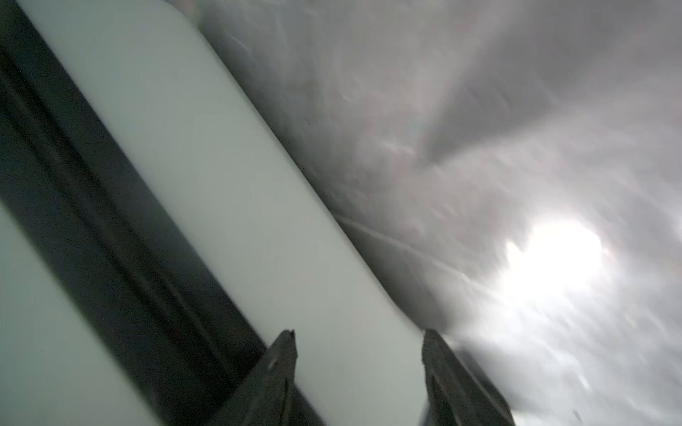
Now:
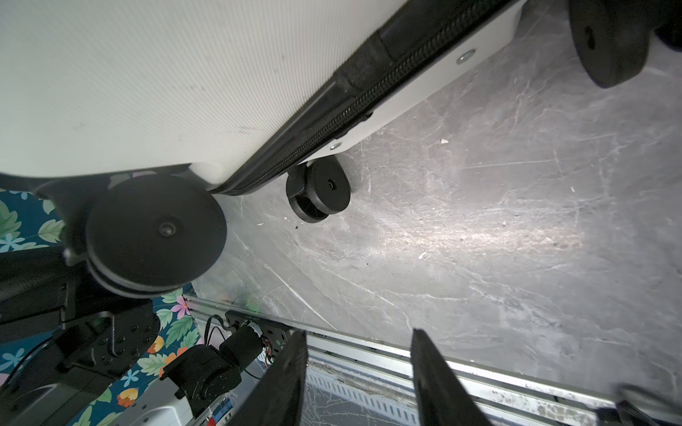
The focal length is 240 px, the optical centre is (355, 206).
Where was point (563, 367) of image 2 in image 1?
out of view
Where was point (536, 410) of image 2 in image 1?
out of view
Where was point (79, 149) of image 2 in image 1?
moved
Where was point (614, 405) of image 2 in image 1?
out of view
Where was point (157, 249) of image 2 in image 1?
moved
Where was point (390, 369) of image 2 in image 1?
out of view
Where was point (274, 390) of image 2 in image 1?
on the gripper
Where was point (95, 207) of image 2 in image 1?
moved
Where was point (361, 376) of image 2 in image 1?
out of view
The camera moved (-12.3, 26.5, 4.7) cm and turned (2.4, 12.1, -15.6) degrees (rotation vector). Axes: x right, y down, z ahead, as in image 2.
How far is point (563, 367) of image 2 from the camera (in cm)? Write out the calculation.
Match in image 1: out of view, so can't triangulate
Depth ~ 22.0 cm
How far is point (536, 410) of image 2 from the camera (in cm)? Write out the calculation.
Match in image 1: out of view, so can't triangulate
Depth ~ 24.5 cm
